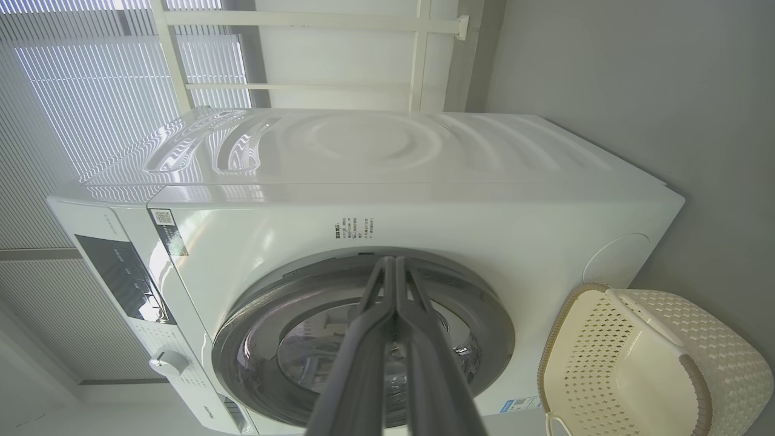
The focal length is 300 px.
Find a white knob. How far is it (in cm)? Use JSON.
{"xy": [168, 362], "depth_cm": 45.3}
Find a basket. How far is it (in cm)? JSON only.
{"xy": [652, 373], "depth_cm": 44.2}
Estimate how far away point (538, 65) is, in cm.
71.9
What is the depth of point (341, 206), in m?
0.329
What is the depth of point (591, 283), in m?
0.438
